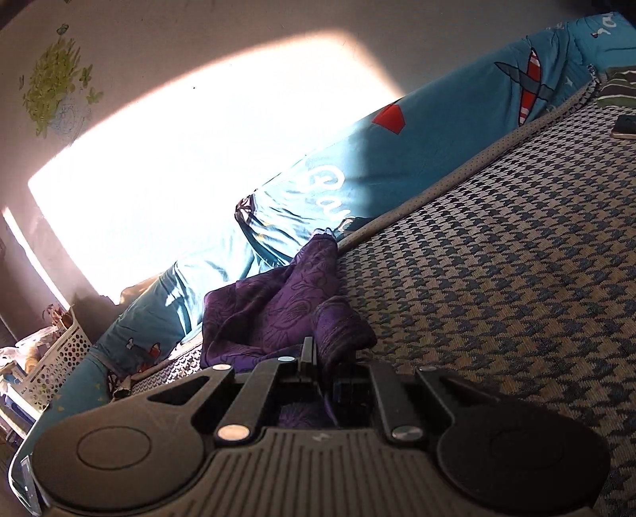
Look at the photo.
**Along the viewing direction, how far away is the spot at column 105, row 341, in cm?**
The depth is 75.3 centimeters.

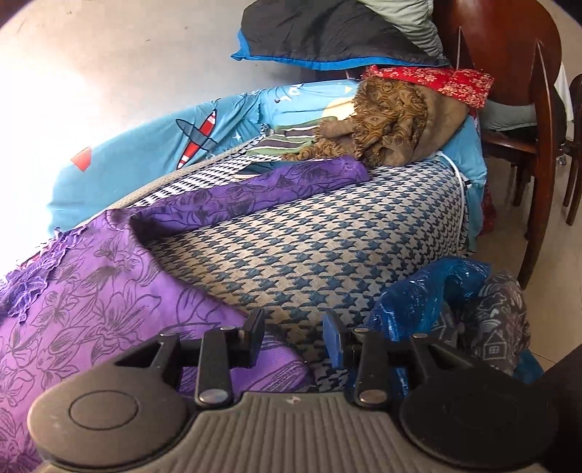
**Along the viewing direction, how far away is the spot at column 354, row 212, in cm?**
The depth is 35.0 centimeters.

